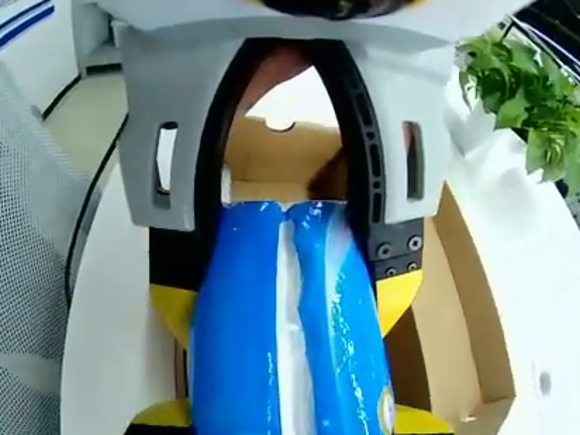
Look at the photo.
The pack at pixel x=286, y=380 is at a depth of 6.9 cm.
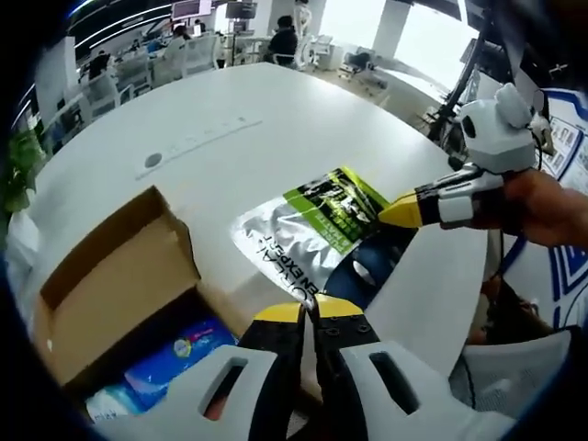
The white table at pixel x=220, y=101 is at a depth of 43.6 cm.
